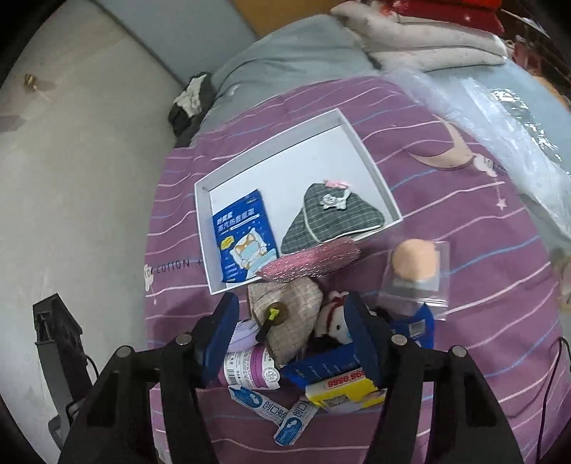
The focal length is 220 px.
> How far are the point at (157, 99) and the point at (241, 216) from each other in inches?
30.0 inches
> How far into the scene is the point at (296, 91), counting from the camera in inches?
15.5 inches
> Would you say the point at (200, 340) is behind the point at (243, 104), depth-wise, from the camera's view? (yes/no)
no
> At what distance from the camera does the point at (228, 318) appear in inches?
3.6 inches
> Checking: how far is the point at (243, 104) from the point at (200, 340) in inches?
23.3 inches
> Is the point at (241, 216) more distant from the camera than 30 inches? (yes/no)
no
